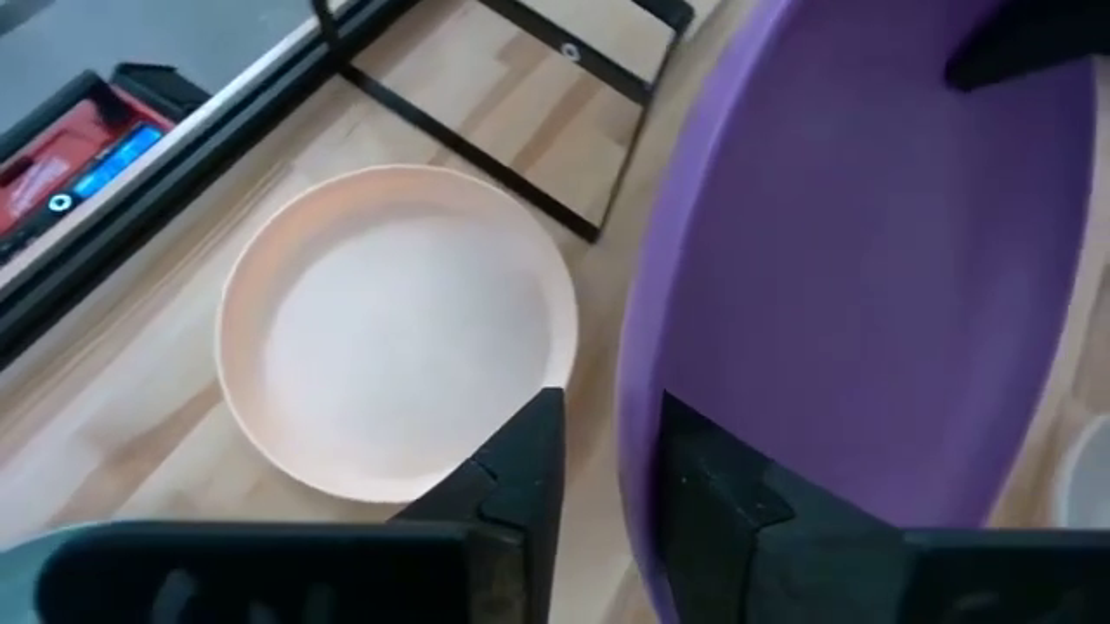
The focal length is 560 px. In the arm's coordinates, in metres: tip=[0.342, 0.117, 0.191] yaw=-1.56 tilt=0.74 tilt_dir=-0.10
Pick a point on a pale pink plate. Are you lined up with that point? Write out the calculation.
Pale pink plate: pixel (399, 330)
Spot straight below the gripper: (540, 494)
Offset right in the image ≈ -0.080 m
Offset up in the image ≈ 0.087 m
Image right, in the arm's axes = (cos(yaw), sin(yaw)) = (cos(-1.56), sin(-1.56)) = (0.011, -1.000)
Image up, in the arm's axes = (-sin(yaw), cos(yaw)) = (1.000, 0.011)
Move = offset right · image right + offset up · image up = -0.080 · (0.011, -1.000) + 0.087 · (1.000, 0.011) = (0.086, 0.081) m
Target = tip + move = (0.342, 0.117) + (0.086, 0.081) = (0.428, 0.198) m
Distance to move = √(0.086² + 0.081²) = 0.118 m
Lined up (within 0.02 m)? 0.118 ≥ 0.02, so no
